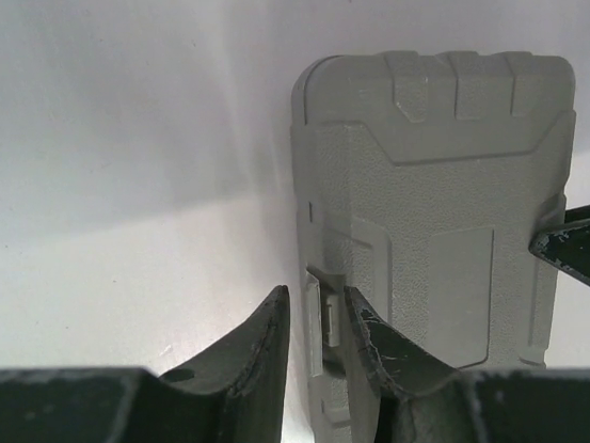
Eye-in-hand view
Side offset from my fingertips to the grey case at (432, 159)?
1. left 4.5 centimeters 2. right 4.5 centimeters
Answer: 2.
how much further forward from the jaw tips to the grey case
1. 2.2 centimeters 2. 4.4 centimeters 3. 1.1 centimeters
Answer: 2.
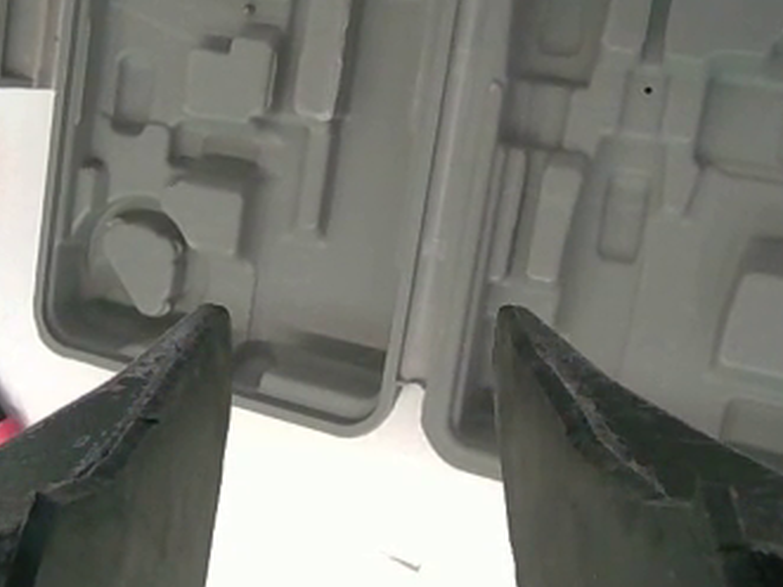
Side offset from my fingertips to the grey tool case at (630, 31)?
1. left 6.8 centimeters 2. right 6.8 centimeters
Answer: 2.
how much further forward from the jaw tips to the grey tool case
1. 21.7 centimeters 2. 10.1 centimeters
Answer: 2.
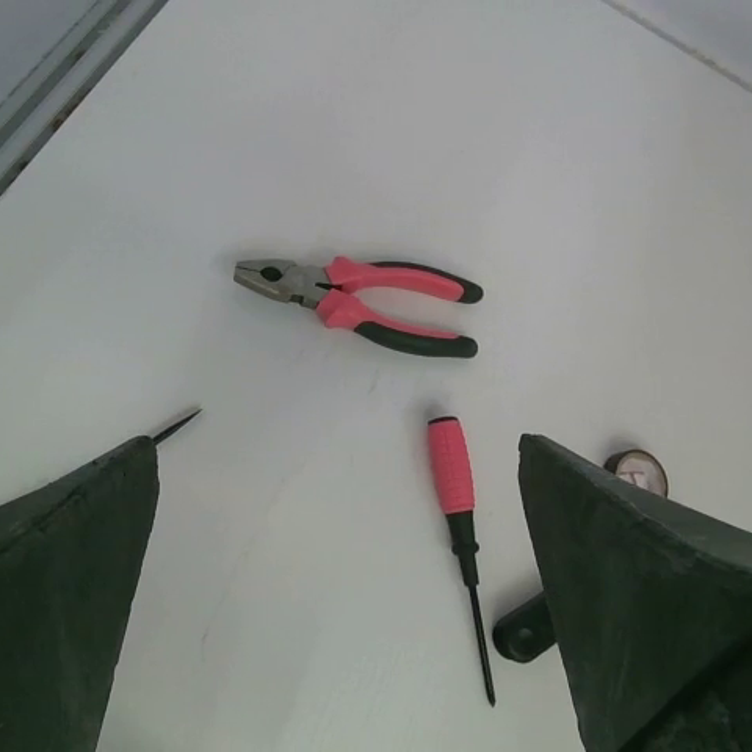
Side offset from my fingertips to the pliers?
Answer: Left 1.1 centimeters.
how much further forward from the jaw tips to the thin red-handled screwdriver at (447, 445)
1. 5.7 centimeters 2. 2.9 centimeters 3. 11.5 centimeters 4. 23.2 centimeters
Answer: 3.
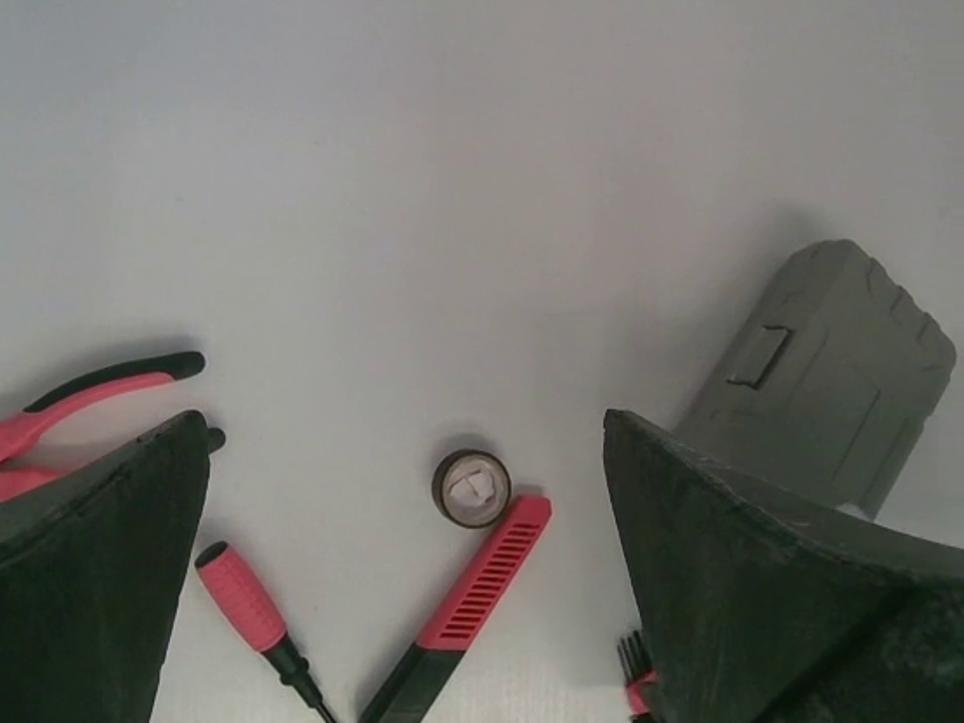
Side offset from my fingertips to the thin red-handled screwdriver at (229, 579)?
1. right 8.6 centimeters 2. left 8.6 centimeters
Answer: 2.
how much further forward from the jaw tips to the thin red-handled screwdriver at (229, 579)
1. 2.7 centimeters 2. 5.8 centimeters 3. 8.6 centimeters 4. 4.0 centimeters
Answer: 4.
